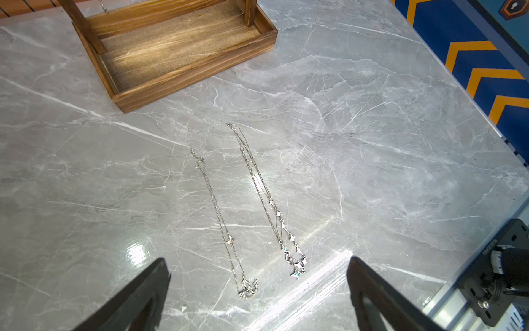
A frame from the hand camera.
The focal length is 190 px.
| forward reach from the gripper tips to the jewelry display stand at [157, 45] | 13.0 inches |
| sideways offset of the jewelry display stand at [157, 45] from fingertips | left by 7.3 inches |
